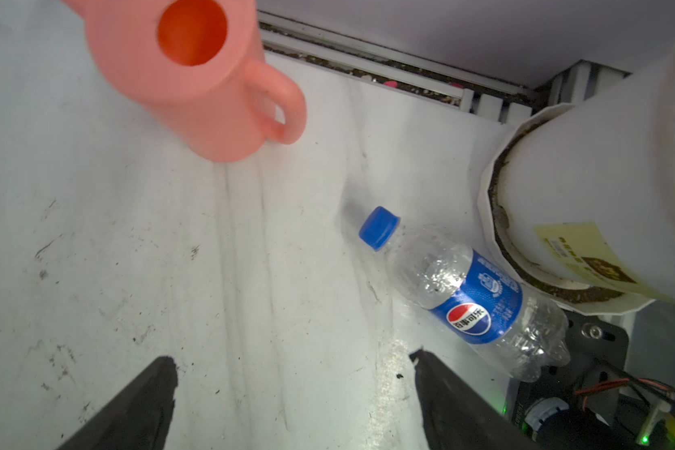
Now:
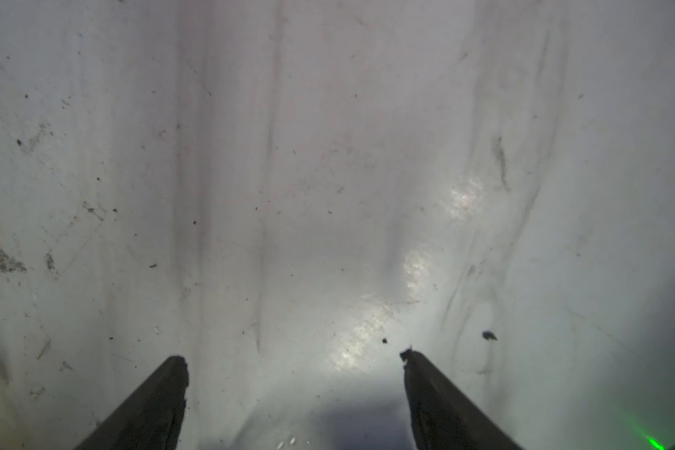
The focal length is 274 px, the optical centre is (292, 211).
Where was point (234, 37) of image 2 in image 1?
[247, 264]
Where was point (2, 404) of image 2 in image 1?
out of view
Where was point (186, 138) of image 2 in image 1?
[229, 314]
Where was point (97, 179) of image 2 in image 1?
[182, 348]
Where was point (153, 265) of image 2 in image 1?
[217, 392]
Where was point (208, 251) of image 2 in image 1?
[249, 373]
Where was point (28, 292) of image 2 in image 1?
hidden
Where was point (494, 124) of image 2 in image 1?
[365, 277]
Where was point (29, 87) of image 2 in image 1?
[142, 308]
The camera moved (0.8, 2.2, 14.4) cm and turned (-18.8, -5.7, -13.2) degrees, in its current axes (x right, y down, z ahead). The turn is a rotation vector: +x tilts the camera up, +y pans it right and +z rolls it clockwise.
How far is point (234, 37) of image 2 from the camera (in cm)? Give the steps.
Same point in image 1: (247, 264)
Lens distortion: small, but non-square pixels can throw off triangulation
Depth by eye ≈ 11.2 cm
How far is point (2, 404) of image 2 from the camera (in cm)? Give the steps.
Same point in image 1: out of view, so can't triangulate
Depth by eye ≈ 18.1 cm
